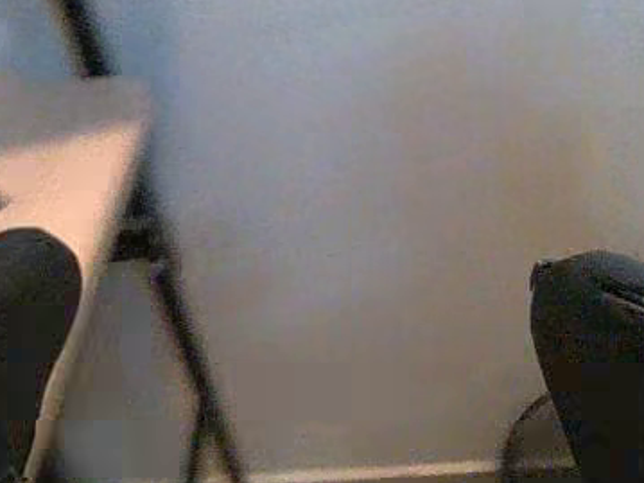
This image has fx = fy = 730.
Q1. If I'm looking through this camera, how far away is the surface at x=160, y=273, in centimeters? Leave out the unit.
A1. 59.3

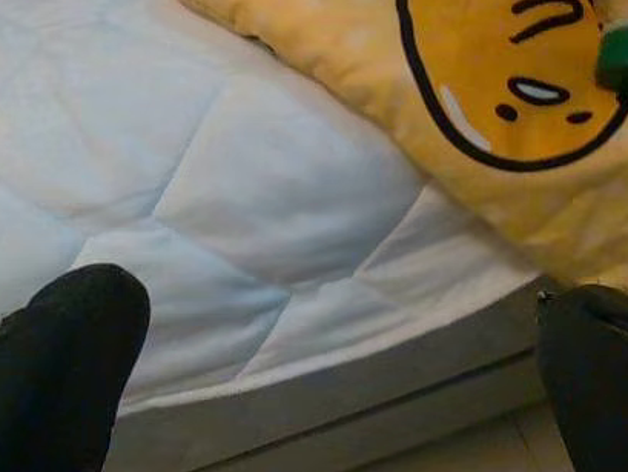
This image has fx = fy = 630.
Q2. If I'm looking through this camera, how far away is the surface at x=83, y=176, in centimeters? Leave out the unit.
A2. 32.2

